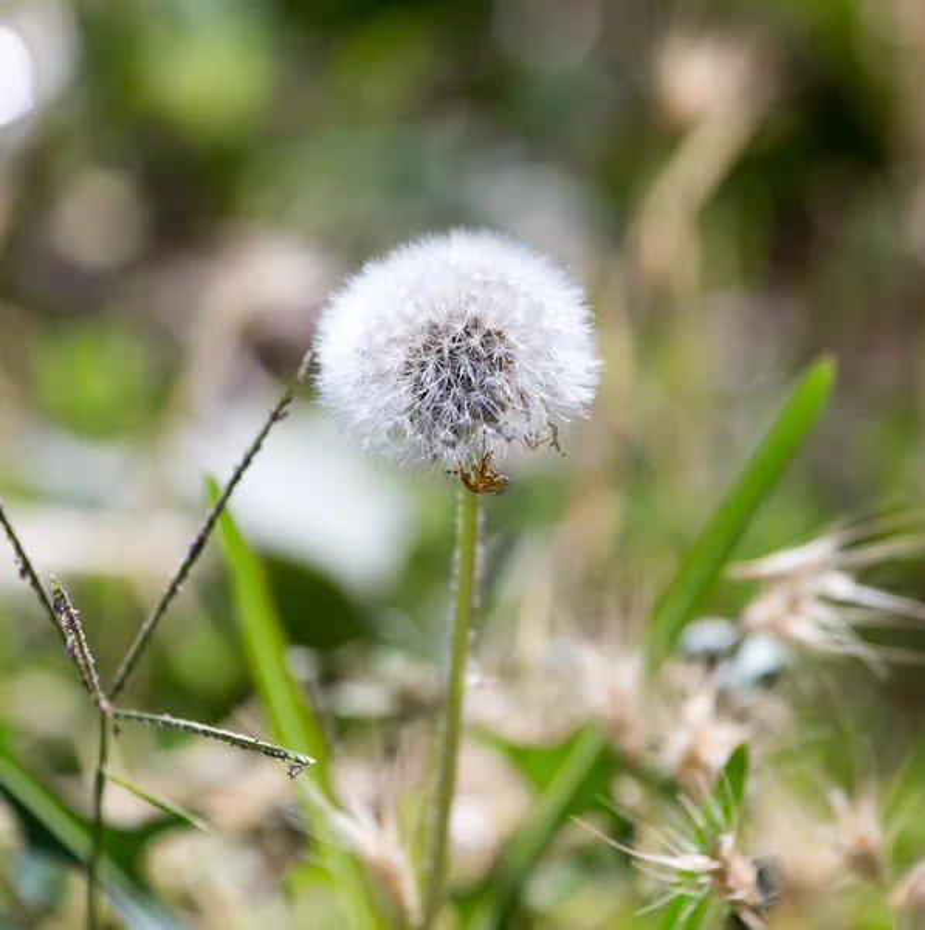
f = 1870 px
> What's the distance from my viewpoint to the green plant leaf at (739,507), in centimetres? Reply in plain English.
Close to 31.6 cm.
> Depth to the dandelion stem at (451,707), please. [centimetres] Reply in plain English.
28.2 cm or so.
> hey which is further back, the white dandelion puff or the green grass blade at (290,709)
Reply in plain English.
The green grass blade sits farther back.
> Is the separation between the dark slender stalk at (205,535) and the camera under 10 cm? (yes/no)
no
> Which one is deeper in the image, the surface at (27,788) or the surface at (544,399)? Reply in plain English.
The surface at (27,788) sits farther back.
